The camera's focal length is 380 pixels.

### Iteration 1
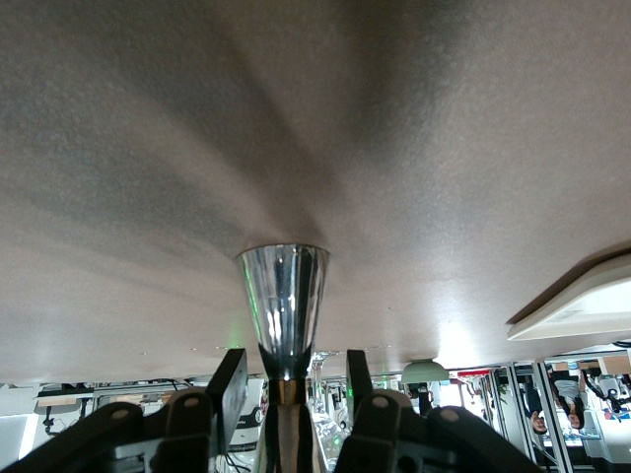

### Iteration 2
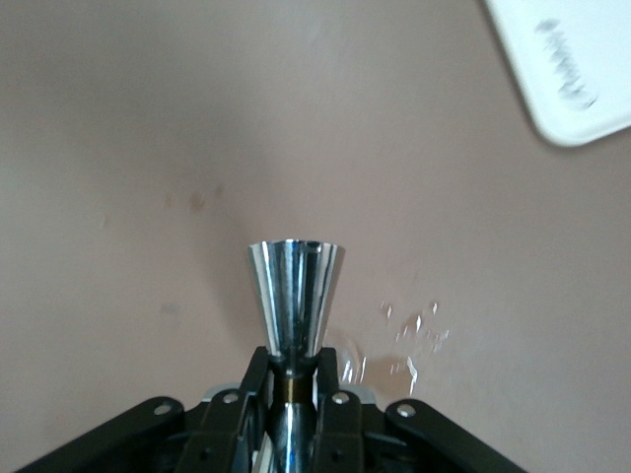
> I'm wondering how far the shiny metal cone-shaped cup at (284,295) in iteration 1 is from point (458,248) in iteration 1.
7.6 cm
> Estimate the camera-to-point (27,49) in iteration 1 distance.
5.9 cm
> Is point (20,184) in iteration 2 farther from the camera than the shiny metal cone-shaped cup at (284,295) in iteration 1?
yes
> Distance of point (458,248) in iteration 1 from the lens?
16.3 cm
